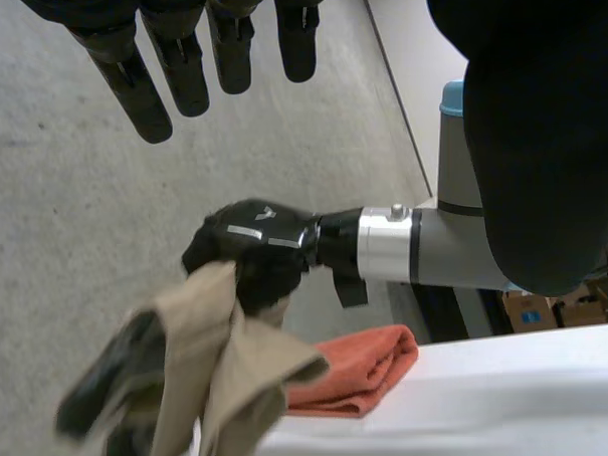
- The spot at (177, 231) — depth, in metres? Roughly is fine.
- 0.86m
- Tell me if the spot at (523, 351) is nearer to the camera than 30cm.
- no
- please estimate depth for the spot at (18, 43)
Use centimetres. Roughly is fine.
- 69cm
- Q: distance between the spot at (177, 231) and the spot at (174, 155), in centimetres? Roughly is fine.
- 18cm
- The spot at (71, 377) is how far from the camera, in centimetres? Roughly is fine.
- 61cm
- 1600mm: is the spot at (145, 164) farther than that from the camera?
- no
